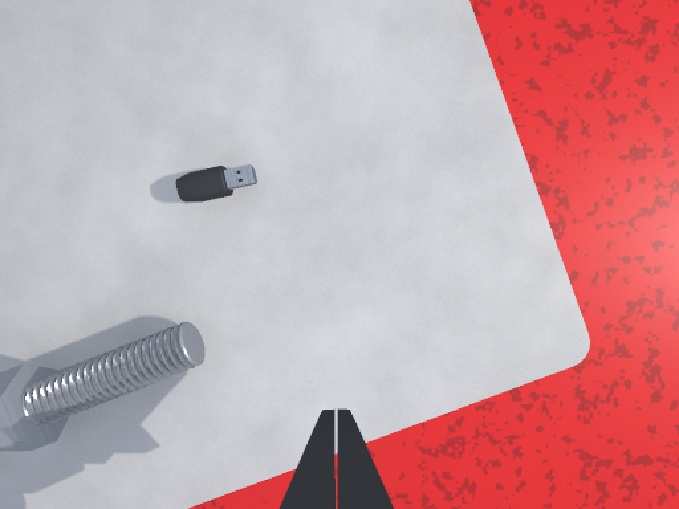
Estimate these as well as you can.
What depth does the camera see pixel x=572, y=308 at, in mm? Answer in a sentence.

Seen from the camera, pixel x=572, y=308 lies at a depth of 176 millimetres.

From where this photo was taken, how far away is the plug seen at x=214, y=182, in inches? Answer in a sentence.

The z-distance from the camera to the plug seen at x=214, y=182 is 6.3 inches.

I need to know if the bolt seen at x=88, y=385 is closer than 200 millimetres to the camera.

Yes

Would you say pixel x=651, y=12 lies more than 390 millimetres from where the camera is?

No

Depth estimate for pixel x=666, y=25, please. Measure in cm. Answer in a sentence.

From where the picture was taken, pixel x=666, y=25 is about 17.1 centimetres away.

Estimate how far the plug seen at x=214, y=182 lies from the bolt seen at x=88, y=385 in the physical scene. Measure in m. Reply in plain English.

Straight-line distance, the bolt seen at x=88, y=385 to the plug seen at x=214, y=182: 0.096 metres.

